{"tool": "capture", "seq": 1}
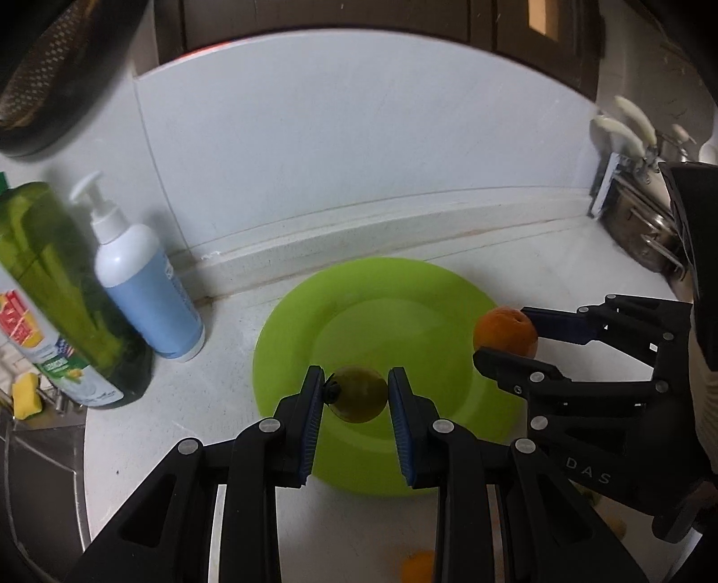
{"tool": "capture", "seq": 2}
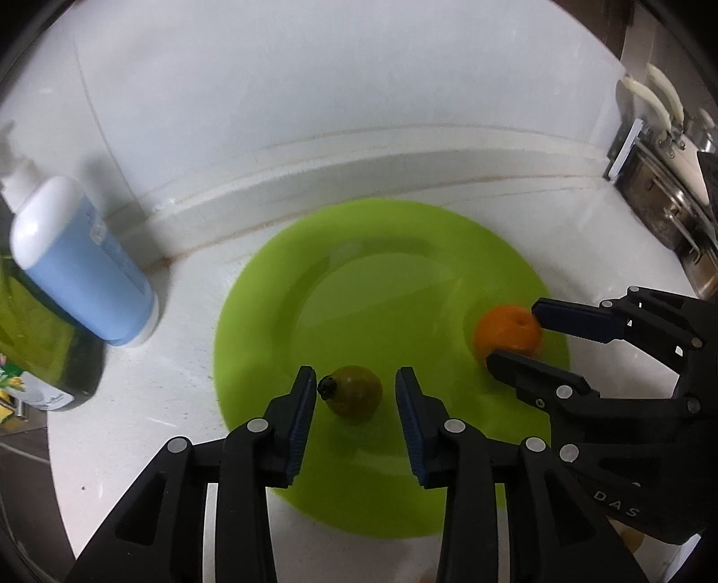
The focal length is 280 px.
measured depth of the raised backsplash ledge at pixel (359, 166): 8 inches
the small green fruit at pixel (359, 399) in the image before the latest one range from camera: 4 inches
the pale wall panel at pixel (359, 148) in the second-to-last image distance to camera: 9 inches
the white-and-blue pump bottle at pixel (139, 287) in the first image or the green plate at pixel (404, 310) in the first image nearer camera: the white-and-blue pump bottle
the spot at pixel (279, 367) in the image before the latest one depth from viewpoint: 8 inches
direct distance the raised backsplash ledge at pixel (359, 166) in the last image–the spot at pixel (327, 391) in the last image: 7 inches
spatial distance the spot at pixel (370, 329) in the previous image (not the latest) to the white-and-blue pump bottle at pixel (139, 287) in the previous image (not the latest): 8 inches
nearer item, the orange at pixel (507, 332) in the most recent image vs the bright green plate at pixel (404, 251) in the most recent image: the orange
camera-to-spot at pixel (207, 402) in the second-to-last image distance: 8 inches
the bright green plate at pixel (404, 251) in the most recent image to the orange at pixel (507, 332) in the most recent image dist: 4 inches
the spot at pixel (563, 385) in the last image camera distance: 3 inches
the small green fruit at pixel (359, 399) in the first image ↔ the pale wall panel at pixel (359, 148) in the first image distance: 9 inches
